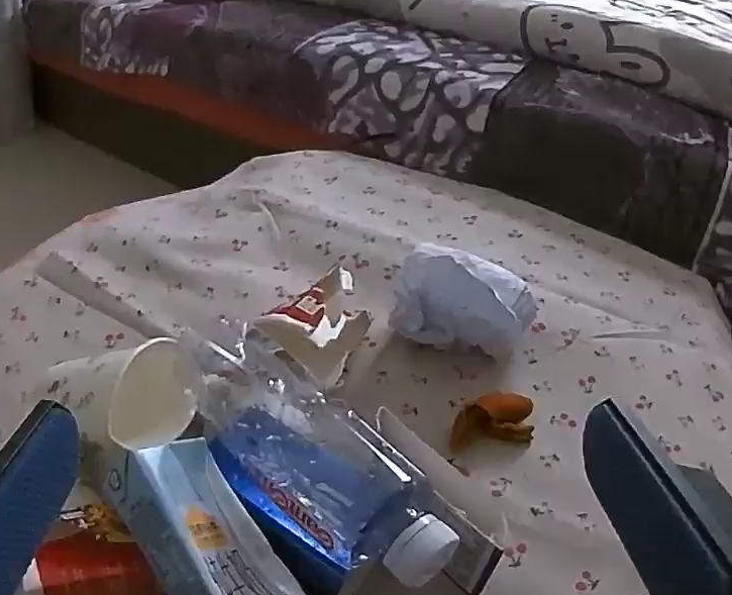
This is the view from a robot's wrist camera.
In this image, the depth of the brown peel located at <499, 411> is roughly 37.8 cm.
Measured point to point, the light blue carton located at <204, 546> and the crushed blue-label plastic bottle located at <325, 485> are 6.7 cm apart.
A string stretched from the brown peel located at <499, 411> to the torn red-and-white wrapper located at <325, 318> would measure 12.5 cm.
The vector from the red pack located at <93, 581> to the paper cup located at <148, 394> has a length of 10.3 cm.
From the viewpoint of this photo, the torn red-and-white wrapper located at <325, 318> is 40.1 cm away.
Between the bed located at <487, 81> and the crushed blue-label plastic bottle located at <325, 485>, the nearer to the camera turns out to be the crushed blue-label plastic bottle.
